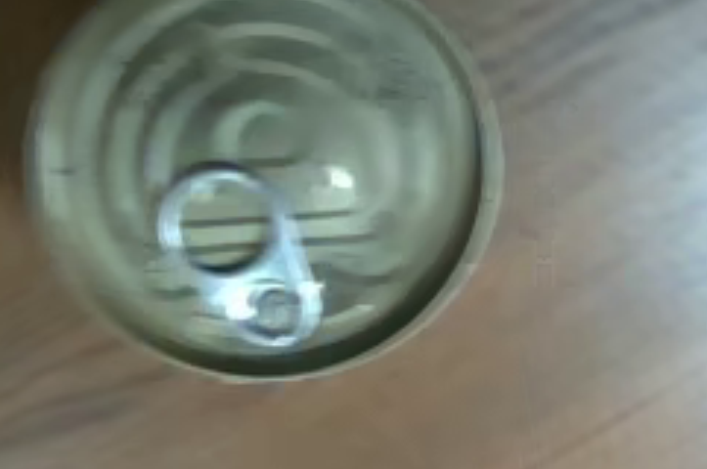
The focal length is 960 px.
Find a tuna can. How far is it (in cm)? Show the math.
Location: (262, 168)
Edges: (101, 0), (423, 322)
Span in the image = sqrt((423 - 101)^2 + (322 - 0)^2) = 455 px
Physical span: about 7.6 cm
Distance = focal length * physical span / span in the image = 960 * 7.6 / 455 = 16.0 cm
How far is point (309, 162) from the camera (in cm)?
16.0
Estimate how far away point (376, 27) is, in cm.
15.0
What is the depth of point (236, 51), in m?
0.151
